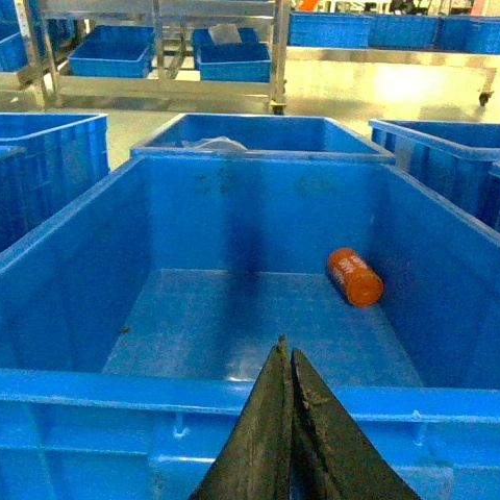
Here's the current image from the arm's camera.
In this shot, the vertical image direction of the crate near (65, 161) with respect to the orange cap near (360, 283) is up.
the orange cap near (360, 283) is the destination; in depth from the camera, the crate near (65, 161) goes closer
direction to move the crate near (65, 161) to reach the orange cap near (360, 283), left or right: right
